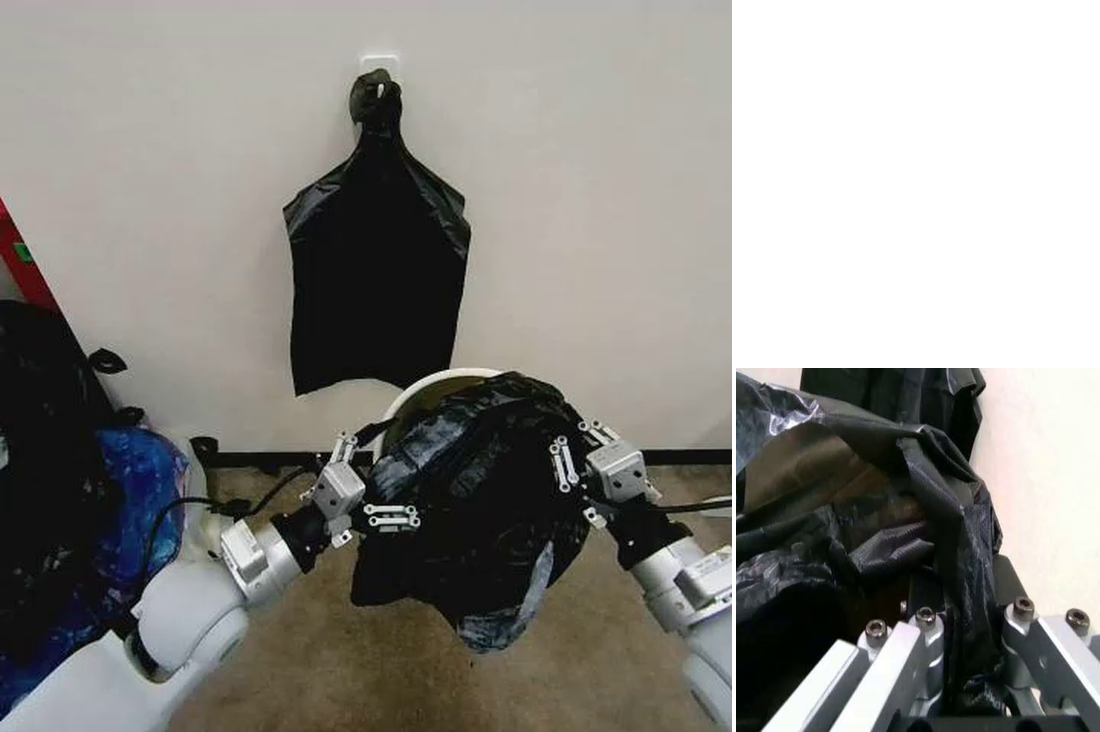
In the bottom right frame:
<question>Which would the camera see as farther away: the surface at x=1066, y=478 or the surface at x=925, y=455?</question>
<answer>The surface at x=1066, y=478.</answer>
<question>Give the 3D distance separating the surface at x=1047, y=514 and the surface at x=1006, y=398. Measure in m.</question>
<answer>Approx. 0.145 meters.</answer>
<question>I'm trying to tell which is farther from the camera, the surface at x=944, y=457 or the surface at x=1047, y=514.</question>
<answer>The surface at x=1047, y=514.</answer>
<question>For this image, determine the depth of the surface at x=1069, y=476. Measure in m.</question>
<answer>Approx. 0.353 meters.</answer>
<question>Estimate the distance that separates the surface at x=1069, y=476 and the surface at x=944, y=457. Measure in m.</question>
<answer>Approx. 0.328 meters.</answer>
<question>Estimate the real-world distance between the surface at x=948, y=389 and the surface at x=925, y=455. Measure in m.</question>
<answer>Approx. 0.265 meters.</answer>
<question>What's the depth of the surface at x=1006, y=398 in this frame in m?</question>
<answer>Approx. 0.366 meters.</answer>
